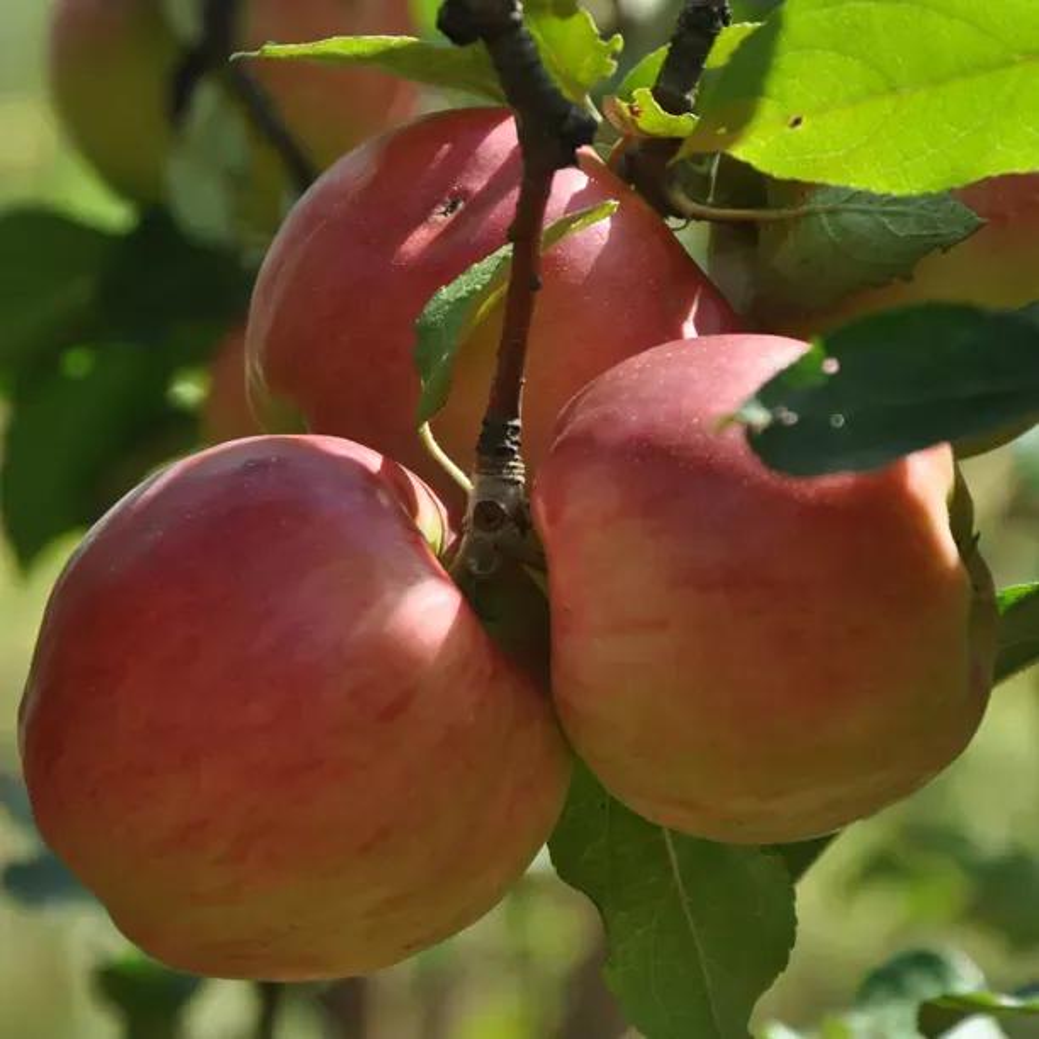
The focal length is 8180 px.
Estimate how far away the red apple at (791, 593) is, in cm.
107.7
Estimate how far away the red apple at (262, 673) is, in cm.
108.5
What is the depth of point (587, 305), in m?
1.13
